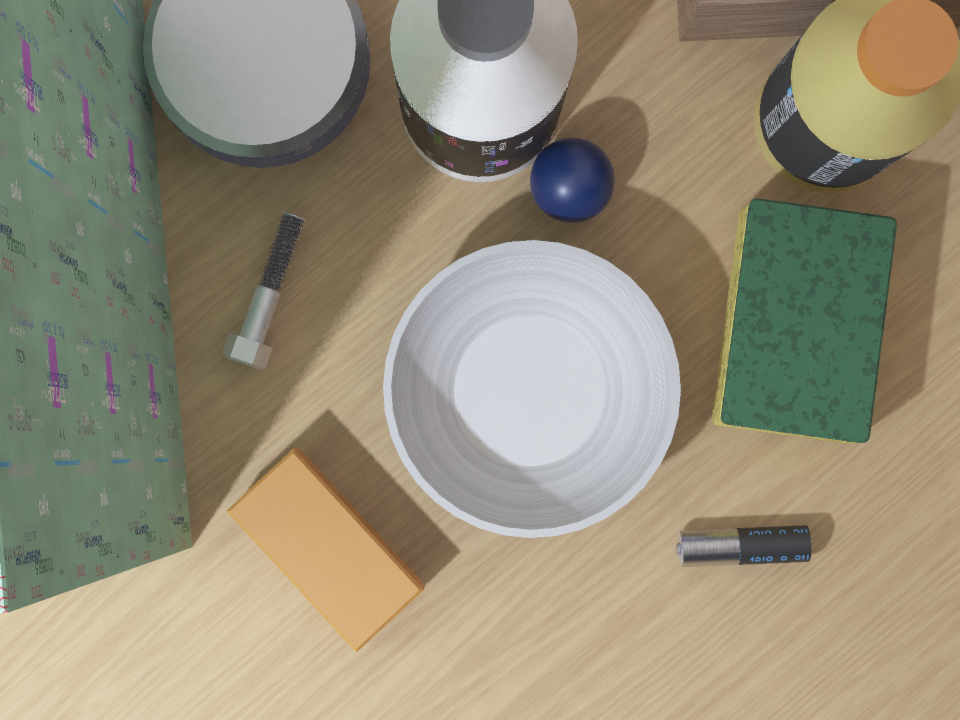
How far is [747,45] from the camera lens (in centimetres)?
74.7

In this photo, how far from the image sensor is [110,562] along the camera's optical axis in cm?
56.5

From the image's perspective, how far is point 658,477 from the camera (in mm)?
739

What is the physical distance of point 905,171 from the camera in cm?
74.5

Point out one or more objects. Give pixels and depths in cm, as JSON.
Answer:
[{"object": "ball", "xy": [572, 180], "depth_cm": 71.1}, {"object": "battery", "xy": [744, 546], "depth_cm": 72.3}]

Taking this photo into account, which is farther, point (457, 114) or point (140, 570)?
point (140, 570)

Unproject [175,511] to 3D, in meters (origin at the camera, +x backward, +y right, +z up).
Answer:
(-0.701, -0.113, -0.056)

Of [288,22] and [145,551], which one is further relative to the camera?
[288,22]

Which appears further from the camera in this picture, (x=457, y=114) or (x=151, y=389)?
(x=151, y=389)

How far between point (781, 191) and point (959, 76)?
0.381 ft

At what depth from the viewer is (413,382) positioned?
72.1cm

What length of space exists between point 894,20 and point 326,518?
276 mm

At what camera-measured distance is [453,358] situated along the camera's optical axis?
73.4cm

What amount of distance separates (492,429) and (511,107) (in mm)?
159

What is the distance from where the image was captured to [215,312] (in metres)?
0.74

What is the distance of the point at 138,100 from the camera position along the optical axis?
709mm

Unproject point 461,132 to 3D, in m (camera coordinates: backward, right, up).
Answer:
(-0.634, -0.006, 0.077)

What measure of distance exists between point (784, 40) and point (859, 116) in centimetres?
12.3
